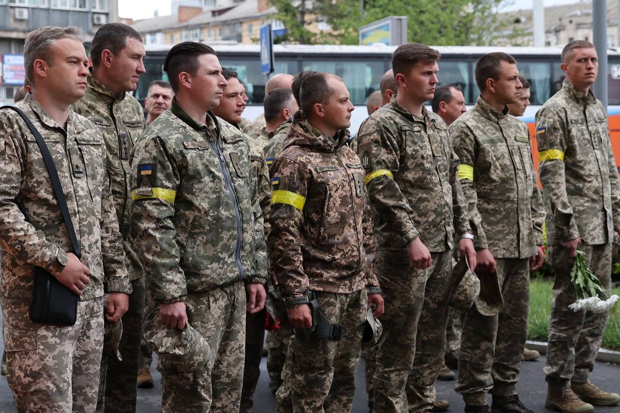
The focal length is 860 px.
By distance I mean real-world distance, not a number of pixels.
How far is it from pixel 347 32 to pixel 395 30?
1371 cm

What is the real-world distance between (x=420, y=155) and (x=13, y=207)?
7.73 feet

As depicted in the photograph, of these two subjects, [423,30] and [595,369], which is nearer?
[595,369]

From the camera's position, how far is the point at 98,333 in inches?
143

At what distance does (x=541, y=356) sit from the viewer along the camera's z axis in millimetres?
7307

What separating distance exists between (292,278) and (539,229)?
217cm

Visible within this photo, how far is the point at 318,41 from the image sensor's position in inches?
1328

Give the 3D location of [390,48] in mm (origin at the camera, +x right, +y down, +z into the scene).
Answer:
(1866, -3658, 19921)

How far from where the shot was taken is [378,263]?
494 centimetres

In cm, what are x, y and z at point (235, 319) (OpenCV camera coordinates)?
(-34, 51, 391)

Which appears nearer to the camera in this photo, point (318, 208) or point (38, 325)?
point (38, 325)

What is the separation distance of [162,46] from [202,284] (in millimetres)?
16186

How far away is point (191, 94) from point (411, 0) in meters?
27.7

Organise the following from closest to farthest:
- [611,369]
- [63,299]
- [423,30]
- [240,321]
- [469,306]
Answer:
[63,299], [240,321], [469,306], [611,369], [423,30]

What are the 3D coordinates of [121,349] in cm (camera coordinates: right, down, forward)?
(-98, 75, 448)

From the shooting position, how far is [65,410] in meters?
3.39

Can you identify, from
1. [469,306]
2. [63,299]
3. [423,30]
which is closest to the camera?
[63,299]

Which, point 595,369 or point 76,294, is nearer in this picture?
point 76,294

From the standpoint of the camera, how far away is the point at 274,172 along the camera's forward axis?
4352 mm

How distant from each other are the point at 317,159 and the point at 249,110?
15.5 metres

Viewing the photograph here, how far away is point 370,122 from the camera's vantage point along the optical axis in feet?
16.1

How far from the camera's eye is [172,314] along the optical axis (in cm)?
360

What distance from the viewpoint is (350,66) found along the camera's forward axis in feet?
64.9
